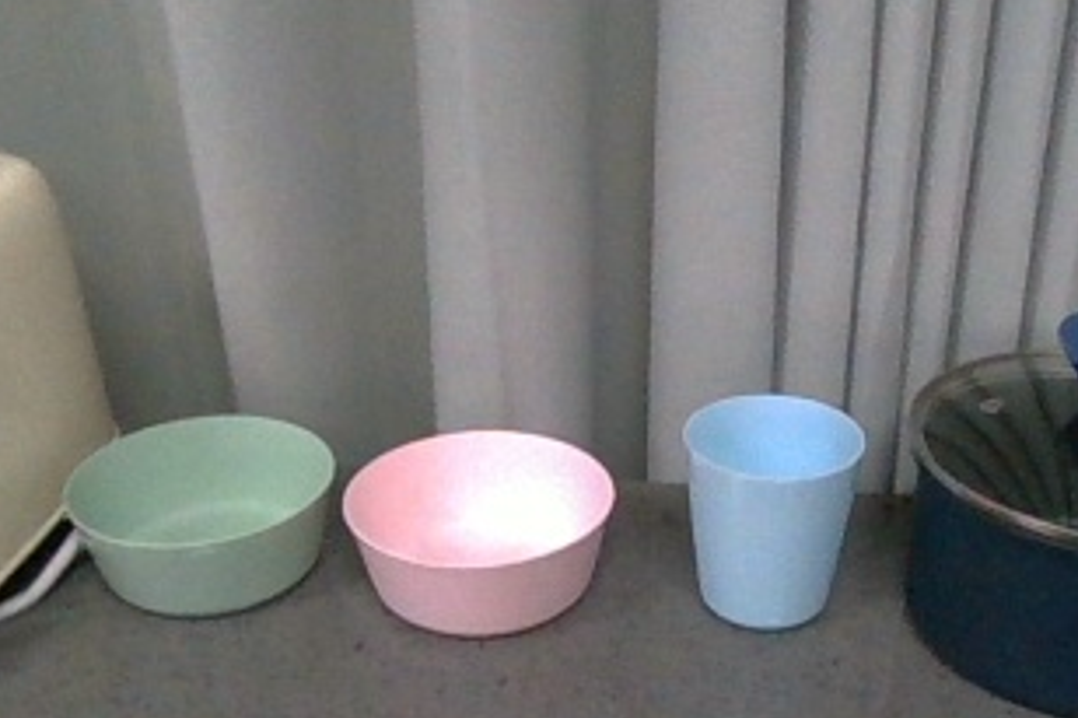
- range to the green bowl seen at column 201, row 513: 65.8 centimeters.
- required jaw opening for the green bowl seen at column 201, row 513: 10.8 centimeters.
